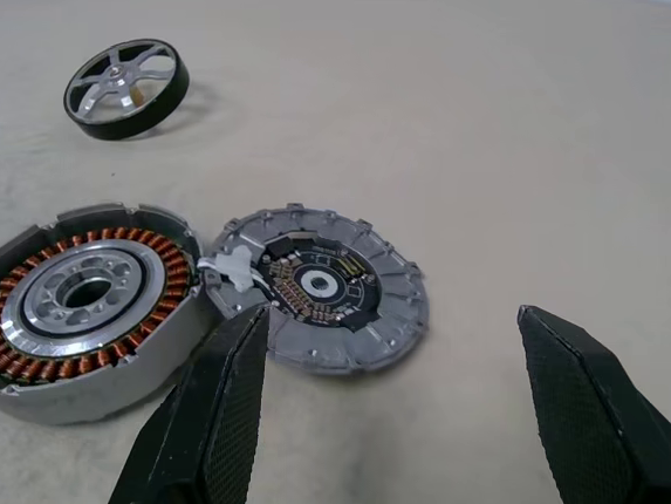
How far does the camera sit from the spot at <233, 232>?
About 17.4 centimetres
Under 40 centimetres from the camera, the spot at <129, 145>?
Yes
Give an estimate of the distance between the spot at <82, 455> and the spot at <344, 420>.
About 8.0 centimetres
